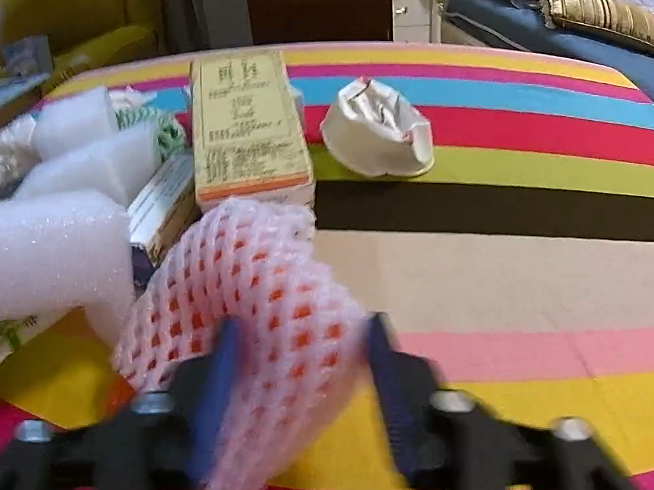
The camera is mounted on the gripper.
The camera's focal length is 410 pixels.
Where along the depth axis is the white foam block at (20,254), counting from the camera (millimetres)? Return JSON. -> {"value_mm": 121}
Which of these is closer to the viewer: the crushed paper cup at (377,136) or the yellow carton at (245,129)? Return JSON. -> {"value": "yellow carton"}
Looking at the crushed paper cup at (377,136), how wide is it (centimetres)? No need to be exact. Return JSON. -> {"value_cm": 7}
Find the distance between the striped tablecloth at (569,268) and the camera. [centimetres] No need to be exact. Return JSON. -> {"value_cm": 18}
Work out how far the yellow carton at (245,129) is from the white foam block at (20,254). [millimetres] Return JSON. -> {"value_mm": 114}
